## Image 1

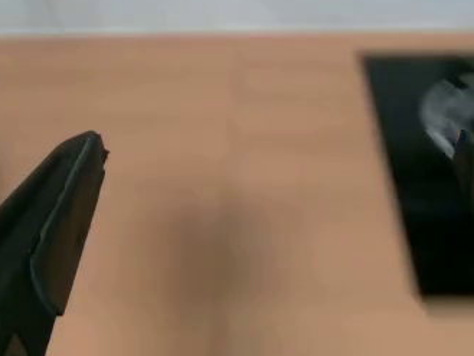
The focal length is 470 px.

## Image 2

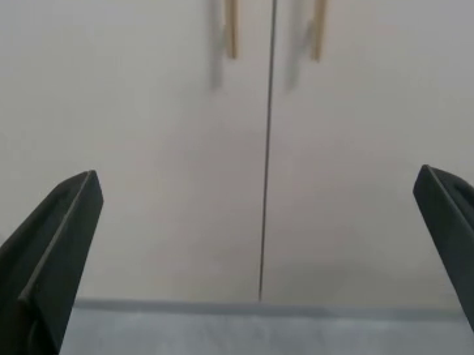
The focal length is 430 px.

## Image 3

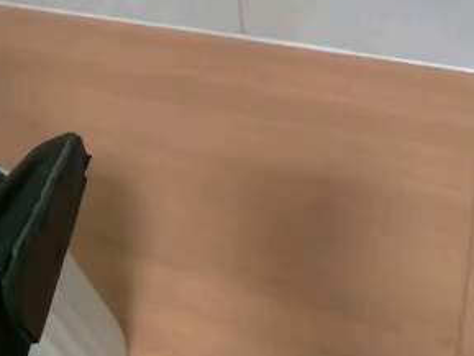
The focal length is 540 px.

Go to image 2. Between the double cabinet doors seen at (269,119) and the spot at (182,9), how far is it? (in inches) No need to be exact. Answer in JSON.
{"answer_in": 6}
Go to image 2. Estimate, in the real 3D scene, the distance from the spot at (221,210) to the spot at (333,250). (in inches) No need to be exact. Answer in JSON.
{"answer_in": 7}
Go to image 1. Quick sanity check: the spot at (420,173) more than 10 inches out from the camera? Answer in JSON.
{"answer": true}
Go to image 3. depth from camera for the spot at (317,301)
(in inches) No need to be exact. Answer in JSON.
{"answer_in": 18}
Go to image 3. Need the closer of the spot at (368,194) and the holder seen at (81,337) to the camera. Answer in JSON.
{"answer": "holder seen at (81,337)"}
